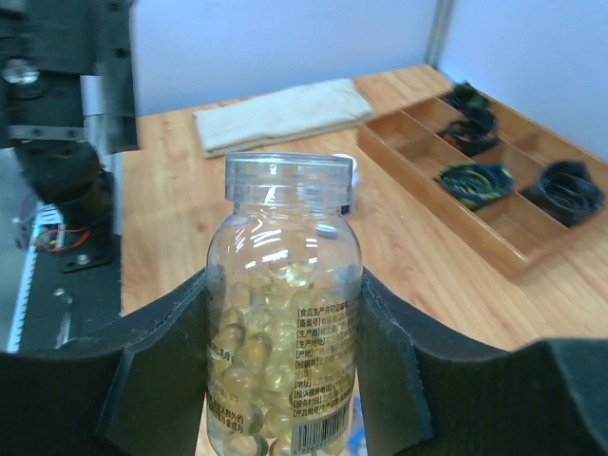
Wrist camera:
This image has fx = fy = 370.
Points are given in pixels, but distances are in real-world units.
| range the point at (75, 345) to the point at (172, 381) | 2.7 centimetres |
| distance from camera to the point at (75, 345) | 7.1 centimetres |
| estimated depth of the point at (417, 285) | 47.9 centimetres |
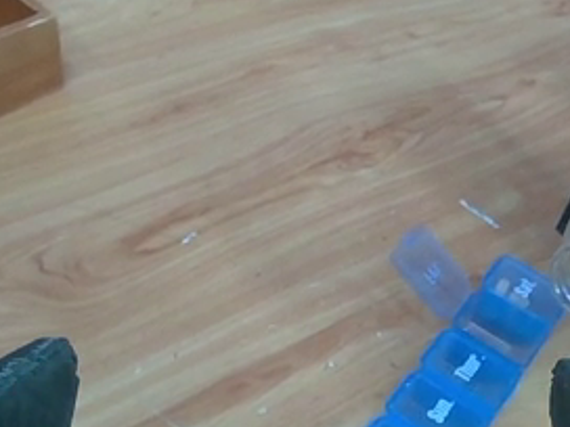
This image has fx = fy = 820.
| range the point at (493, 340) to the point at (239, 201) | 15.0 centimetres |
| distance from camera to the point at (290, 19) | 55.2 centimetres |
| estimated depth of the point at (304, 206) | 43.1 centimetres |
